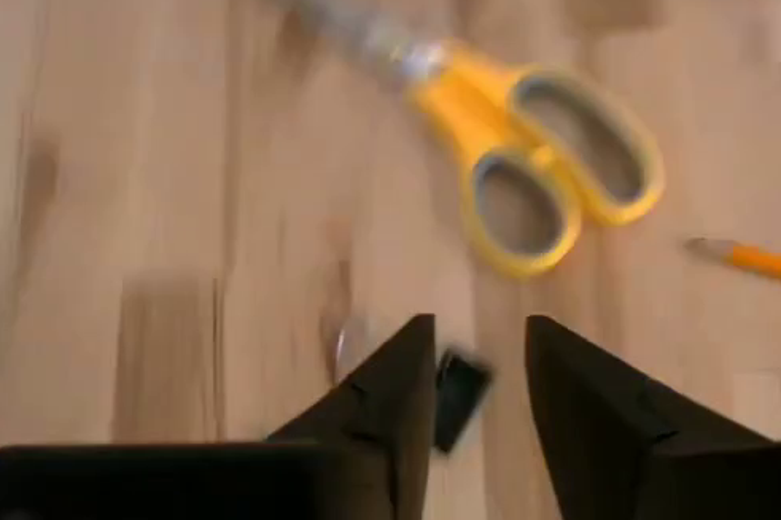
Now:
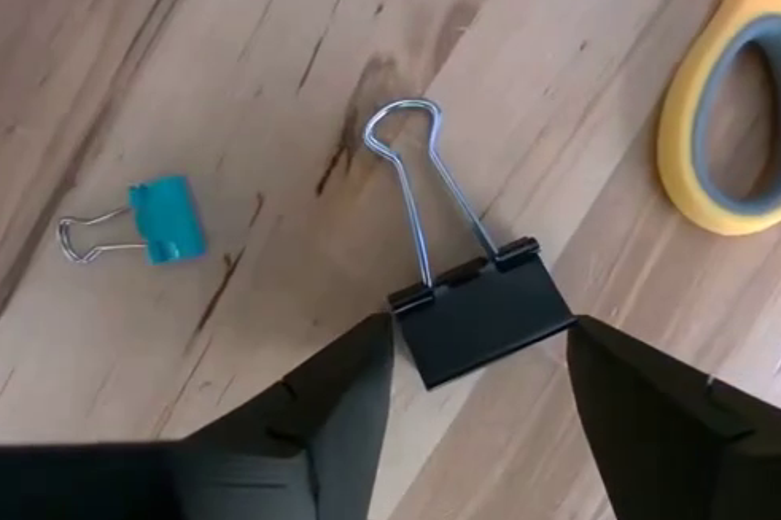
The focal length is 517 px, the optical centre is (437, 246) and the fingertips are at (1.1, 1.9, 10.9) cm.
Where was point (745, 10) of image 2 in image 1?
[467, 163]
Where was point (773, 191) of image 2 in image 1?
[558, 226]
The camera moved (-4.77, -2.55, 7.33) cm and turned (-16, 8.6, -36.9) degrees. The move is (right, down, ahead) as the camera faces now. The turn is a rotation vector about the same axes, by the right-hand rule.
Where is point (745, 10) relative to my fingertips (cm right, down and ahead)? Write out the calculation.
Same point in image 1: (467, 163)
Lens distortion: small
Corrected for the turn = (467, 163) rotated by (16, -8.6, 36.9) degrees = (488, 28)
Shift in x = 488 - 745 = -257 px
Pixels from centre = 488 - 437 = 51 px
Depth = (focal length * move right - pixels from centre * move ahead) / shift = (517 * (-4.77) - 51 * 7.33) / (-257) = (-2466.09 - 373.83) / (-257) = -2839.92 / (-257) = 11.1 cm
Right of the camera = (x - centre x) * depth / focal length = (745 - 437) * 11.1 / 517 = 6.6 cm
Down from the camera = (y - centre y) * depth / focal length = (10 - 246) * 11.1 / 517 = -5.1 cm
Offset = (right, down, depth) - fingertips = (6.6, -5.1, 11.1) - (1.1, 1.9, 10.9) = (5.5, -7.0, 0.2) cm
Between the fingers? no
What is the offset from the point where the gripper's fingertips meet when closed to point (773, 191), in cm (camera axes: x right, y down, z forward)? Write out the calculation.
Same point in image 1: (558, 226)
Lens distortion: small
Corrected for the turn = (558, 226) rotated by (16, -8.6, 36.9) degrees = (519, 143)
Shift in x = 519 - 773 = -254 px
Pixels from centre = 519 - 437 = 82 px
Depth = (focal length * move right - pixels from centre * move ahead) / shift = (517 * (-4.77) - 82 * 7.33) / (-254) = (-2466.09 - 601.06) / (-254) = -3067.15 / (-254) = 12.1 cm
Right of the camera = (x - centre x) * depth / focal length = (773 - 437) * 12.1 / 517 = 7.9 cm
Down from the camera = (y - centre y) * depth / focal length = (191 - 246) * 12.1 / 517 = -1.3 cm
Offset = (right, down, depth) - fingertips = (7.9, -1.3, 12.1) - (1.1, 1.9, 10.9) = (6.8, -3.2, 1.2) cm
Between the fingers? no
